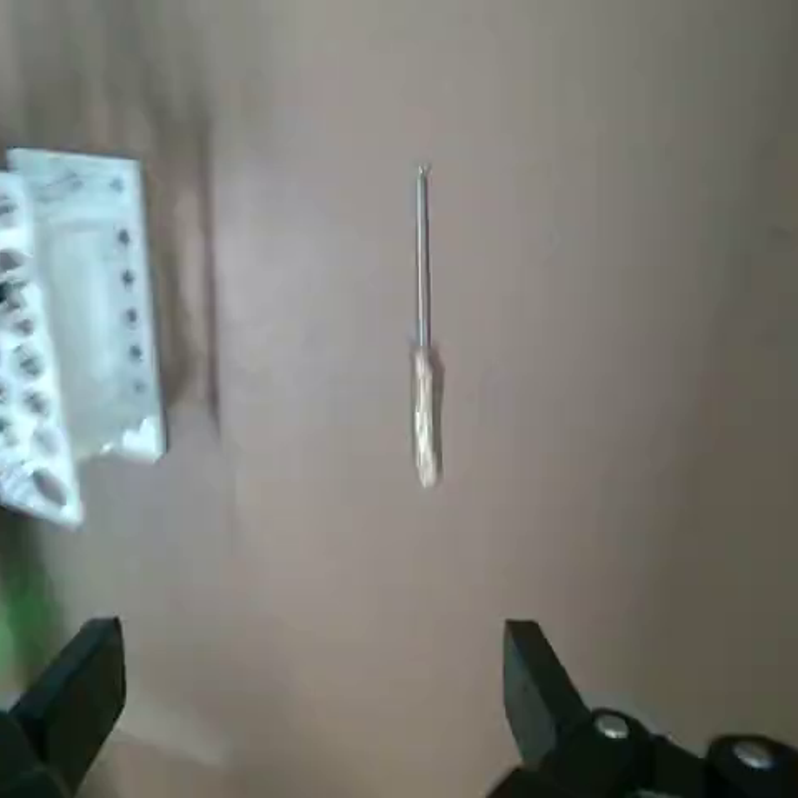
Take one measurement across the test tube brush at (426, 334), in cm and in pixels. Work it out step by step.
Physical size ~ 19.8 cm
Edges: (426, 165), (426, 487)
Apparent size = 487 - 165 = 322 px
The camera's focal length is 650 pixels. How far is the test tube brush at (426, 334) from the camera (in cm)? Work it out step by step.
Distance from the camera = focal length * physical size / apparent size = 650 * 19.8 / 322 = 40.0 cm
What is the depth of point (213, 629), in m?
0.57
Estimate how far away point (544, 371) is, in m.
0.36
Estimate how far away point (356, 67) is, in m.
0.33
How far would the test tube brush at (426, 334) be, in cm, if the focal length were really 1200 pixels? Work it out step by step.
Distance from the camera = focal length * physical size / apparent size = 1200 * 19.8 / 322 = 73.8 cm
